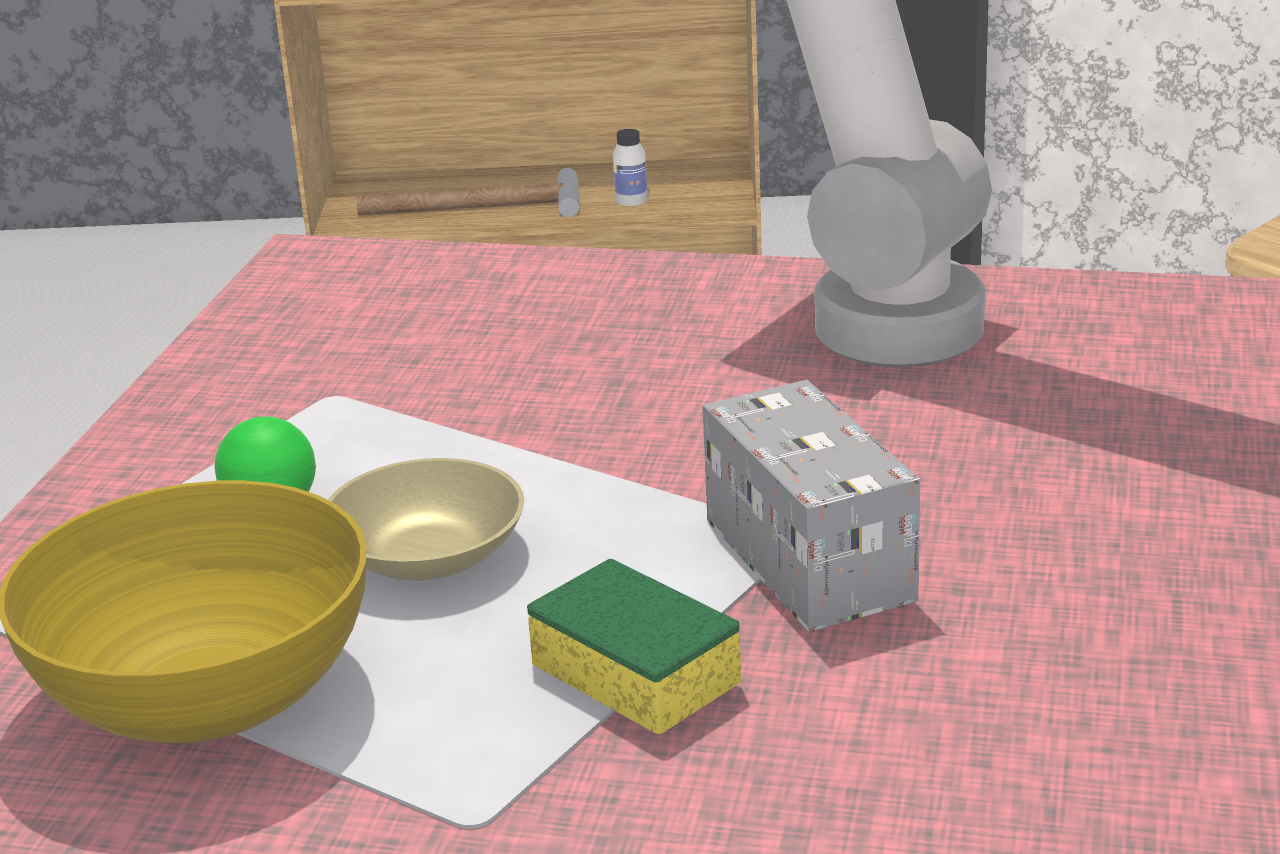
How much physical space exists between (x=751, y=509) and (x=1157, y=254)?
5.915 feet

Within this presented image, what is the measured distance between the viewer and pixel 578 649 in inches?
39.78

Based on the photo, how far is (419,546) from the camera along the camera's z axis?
1.148 meters

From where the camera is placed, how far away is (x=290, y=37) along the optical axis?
2.610 metres

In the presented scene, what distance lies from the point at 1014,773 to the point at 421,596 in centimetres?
33.4

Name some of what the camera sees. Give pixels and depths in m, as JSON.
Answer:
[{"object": "bowl", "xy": [187, 607], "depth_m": 1.083}]

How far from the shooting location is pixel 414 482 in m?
1.180

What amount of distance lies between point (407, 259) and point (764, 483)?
526mm

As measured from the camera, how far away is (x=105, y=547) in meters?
1.070

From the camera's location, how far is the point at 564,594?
103.7cm

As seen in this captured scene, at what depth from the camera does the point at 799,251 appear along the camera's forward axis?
133.23 inches

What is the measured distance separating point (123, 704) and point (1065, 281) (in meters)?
0.748

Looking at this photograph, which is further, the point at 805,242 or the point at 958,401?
the point at 805,242

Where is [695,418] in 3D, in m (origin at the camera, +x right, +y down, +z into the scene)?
(0.034, -0.005, 1.277)

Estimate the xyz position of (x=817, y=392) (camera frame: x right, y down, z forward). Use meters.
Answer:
(0.097, -0.019, 1.133)

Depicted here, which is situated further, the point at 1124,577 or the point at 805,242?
the point at 805,242

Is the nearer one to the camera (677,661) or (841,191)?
(677,661)

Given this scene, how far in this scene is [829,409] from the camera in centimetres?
111.5
